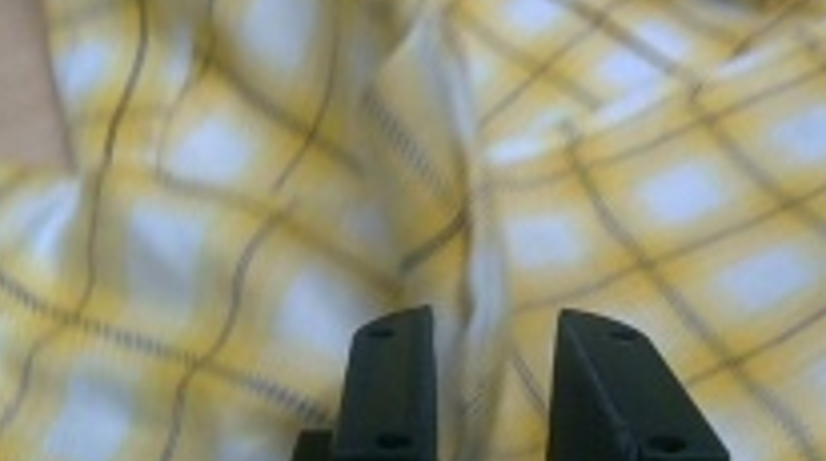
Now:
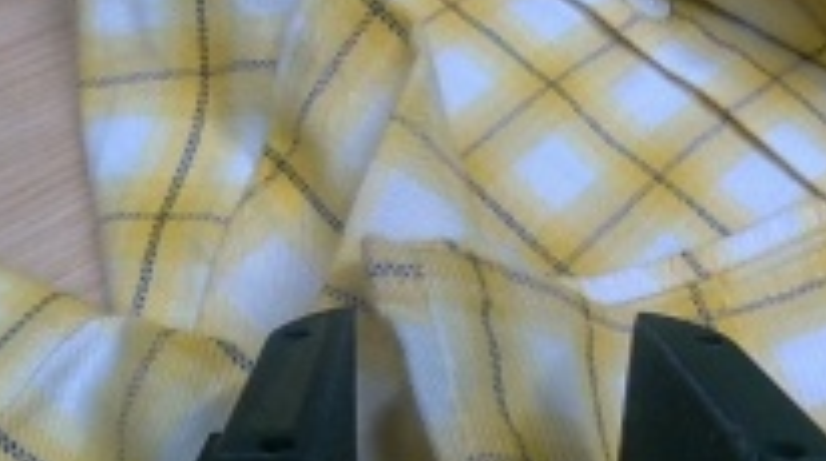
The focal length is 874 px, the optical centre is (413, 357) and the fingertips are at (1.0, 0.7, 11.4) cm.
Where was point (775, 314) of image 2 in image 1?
[640, 161]
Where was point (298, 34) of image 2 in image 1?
out of view
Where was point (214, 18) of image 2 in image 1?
out of view
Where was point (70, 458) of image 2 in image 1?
[47, 286]
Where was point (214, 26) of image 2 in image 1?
out of view
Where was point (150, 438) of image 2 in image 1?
[115, 258]
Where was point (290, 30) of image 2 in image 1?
out of view
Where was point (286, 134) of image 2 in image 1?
[204, 32]
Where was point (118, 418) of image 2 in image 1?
[86, 245]
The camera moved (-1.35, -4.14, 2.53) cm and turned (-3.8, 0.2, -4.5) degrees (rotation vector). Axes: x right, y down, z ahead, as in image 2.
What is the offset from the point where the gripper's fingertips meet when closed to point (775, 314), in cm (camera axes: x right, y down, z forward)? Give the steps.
Same point in image 1: (640, 161)
Lens distortion: small
Without the rotation = (640, 161) rotated by (3.8, -0.2, 4.5) degrees = (658, 118)
Disparity in y = 118 − 314 = -196 px
Pixels from centre = 118 − 357 = -239 px
Depth = (focal length × move down − pixels from centre × move ahead) ÷ disparity = (874 × (-4.14) − (-239) × 2.53) ÷ (-196) = (-3618.36 − (-604.67)) ÷ (-196) = -3013.69 ÷ (-196) = 15.4 cm
Right of the camera = (x − centre x) × depth ÷ focal length = (775 − 413) × 15.4 ÷ 874 = 6.4 cm
Down from the camera = (y − centre y) × depth ÷ focal length = (314 − 357) × 15.4 ÷ 874 = -0.8 cm
From the fingertips = (right, down, depth) − fingertips = (6.4, -0.8, 15.4) − (1.0, 0.7, 11.4) = (5.4, -1.5, 4.0) cm
Between the fingers? no
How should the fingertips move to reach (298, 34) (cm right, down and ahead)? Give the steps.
Same point in image 1: out of view, so can't triangulate
Estimated depth ≈ 15.3 cm
Right of the camera = (x − centre x) × depth ÷ focal length = (298 − 413) × 15.3 ÷ 874 = -2.0 cm
Down from the camera = (y − centre y) × depth ÷ focal length = (34 − 357) × 15.3 ÷ 874 = -5.7 cm
From the fingertips = (right, down, depth) − fingertips = (-2.0, -5.7, 15.3) − (1.0, 0.7, 11.4) = (-3.0, -6.4, 3.9) cm
Between the fingers? no
